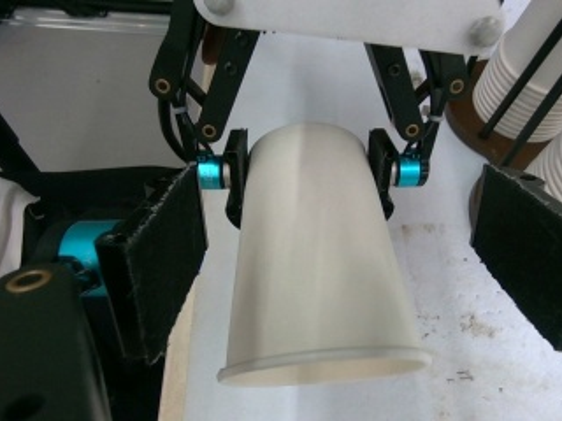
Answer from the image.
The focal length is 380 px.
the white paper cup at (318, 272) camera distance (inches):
3.8
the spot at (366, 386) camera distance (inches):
8.5
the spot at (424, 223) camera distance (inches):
10.3
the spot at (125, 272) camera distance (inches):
2.8
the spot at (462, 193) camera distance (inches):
10.7
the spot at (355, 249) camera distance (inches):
4.0
